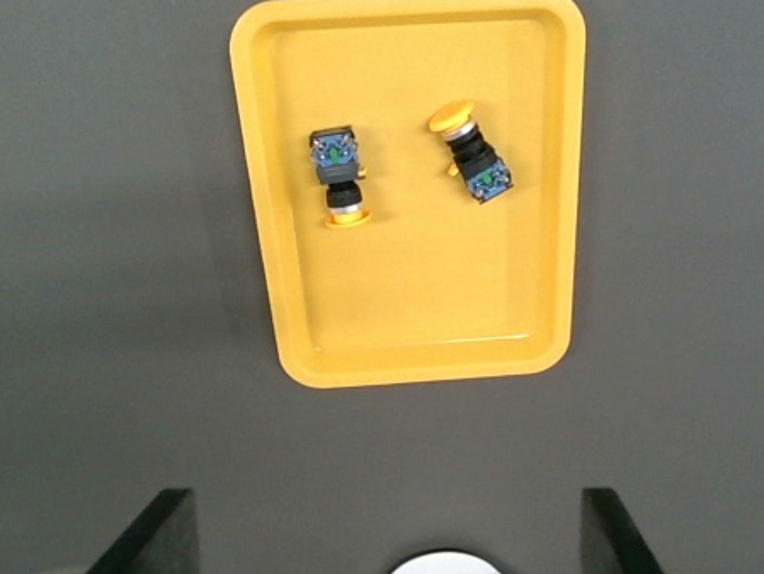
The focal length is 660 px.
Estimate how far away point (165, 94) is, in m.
0.522
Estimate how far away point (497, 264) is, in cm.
59.8
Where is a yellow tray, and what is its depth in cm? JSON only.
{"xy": [451, 287], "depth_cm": 60.4}
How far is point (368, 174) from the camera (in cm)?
55.6
